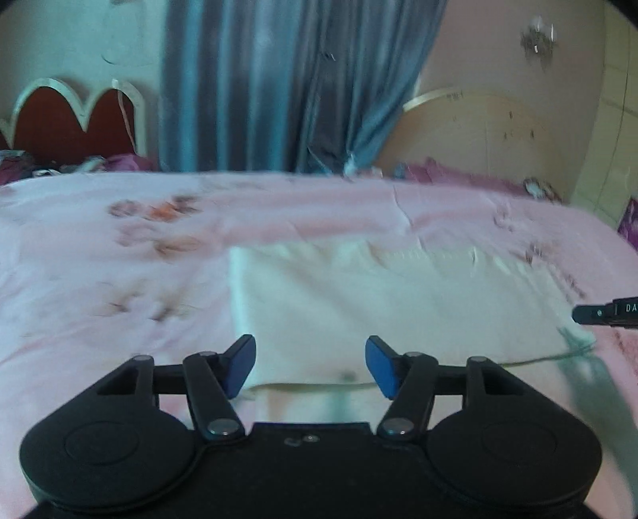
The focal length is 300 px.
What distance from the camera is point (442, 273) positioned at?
0.308 meters

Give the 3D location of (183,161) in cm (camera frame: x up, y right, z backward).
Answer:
(56.4, -66.8, -136.6)

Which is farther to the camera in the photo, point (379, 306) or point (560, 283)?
point (560, 283)

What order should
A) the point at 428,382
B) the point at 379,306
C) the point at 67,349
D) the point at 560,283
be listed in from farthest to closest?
the point at 560,283 → the point at 379,306 → the point at 67,349 → the point at 428,382

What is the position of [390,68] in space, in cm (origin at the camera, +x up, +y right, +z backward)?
(104.6, 40.4, -123.8)

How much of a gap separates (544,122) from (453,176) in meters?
0.998

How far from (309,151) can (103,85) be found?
1.225m

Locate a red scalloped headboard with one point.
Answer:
(71, 123)

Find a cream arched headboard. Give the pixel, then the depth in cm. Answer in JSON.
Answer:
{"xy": [478, 132], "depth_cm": 148.7}

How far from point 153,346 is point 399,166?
163.7 centimetres

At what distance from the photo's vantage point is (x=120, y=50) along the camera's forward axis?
979 mm

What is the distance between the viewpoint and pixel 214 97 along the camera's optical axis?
121.0 centimetres

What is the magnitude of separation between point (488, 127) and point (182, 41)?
5.888 ft

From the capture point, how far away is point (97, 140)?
3.924ft

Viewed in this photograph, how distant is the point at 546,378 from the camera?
0.201 metres

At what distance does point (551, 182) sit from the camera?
172.5 cm

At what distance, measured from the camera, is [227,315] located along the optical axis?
232mm

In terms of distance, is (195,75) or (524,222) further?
(195,75)

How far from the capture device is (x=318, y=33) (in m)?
1.079

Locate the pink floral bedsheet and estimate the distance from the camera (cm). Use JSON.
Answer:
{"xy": [99, 279], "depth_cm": 23.8}

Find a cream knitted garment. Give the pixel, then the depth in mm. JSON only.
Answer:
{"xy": [379, 303], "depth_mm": 263}
